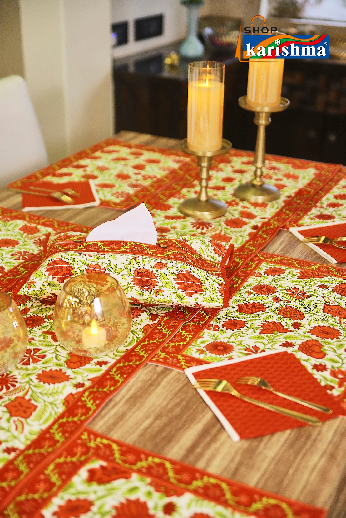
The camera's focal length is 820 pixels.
Width of the round glass candle holder at 205,105 please. Measure in feet. Tell me briefly.
Around 0.2 feet, I'd say.
Compare the depth of the patterned table mat with border at 117,171 and the round glass candle holder at 205,105; which is closer to the camera? Tell me briefly.
The round glass candle holder, it seems.
Give me a length estimate for the round glass candle holder at 205,105. Measure in feet. Tell me briefly.
close to 0.5 feet
If I'm looking through this camera, how far away is the floral print tissue box cover (feet)? Answer in a sentence.
It's about 3.5 feet away.
Which would the camera see as farther away: the orange textured fabric napkin at 278,379 or the brass candlestick holder at 259,160? Answer in a sentence.
The brass candlestick holder lies farther out.
